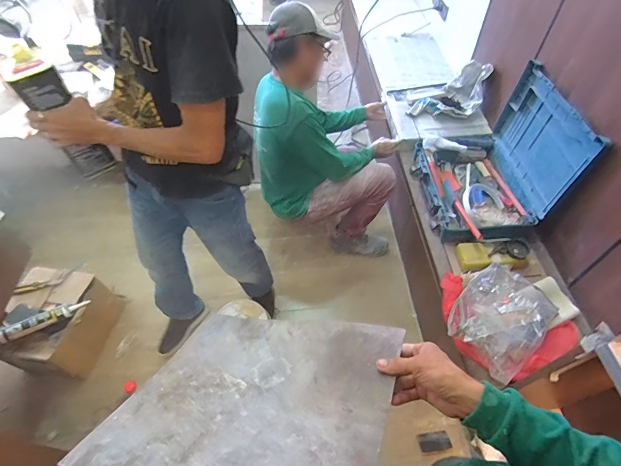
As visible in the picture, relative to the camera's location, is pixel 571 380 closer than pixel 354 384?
No

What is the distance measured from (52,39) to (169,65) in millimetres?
2023

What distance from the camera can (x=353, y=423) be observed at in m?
0.45

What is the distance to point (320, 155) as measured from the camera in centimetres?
132.4

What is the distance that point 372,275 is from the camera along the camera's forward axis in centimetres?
173.0

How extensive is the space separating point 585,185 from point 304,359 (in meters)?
1.16

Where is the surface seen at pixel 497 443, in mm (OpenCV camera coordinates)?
(228, 256, 431)

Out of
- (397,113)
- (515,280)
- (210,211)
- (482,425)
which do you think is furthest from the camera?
(397,113)

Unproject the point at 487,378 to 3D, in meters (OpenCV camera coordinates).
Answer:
(0.526, 0.429, 1.050)

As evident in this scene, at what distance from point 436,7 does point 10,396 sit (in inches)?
109.43

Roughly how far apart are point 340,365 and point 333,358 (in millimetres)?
19

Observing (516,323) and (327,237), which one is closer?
(516,323)

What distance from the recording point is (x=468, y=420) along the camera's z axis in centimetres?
44.8

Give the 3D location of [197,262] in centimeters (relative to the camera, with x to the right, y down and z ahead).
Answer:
(-46.0, 12.0, 149.1)

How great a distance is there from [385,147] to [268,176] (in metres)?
0.52

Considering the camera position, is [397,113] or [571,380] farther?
[397,113]

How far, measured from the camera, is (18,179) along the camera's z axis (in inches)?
74.92

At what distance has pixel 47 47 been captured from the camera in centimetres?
203.5

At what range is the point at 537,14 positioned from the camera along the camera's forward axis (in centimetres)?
118.0

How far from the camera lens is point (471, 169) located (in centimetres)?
148.2

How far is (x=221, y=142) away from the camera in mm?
724

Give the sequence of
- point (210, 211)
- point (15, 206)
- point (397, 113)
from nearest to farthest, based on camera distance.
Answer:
point (210, 211), point (397, 113), point (15, 206)

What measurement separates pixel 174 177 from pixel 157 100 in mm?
252
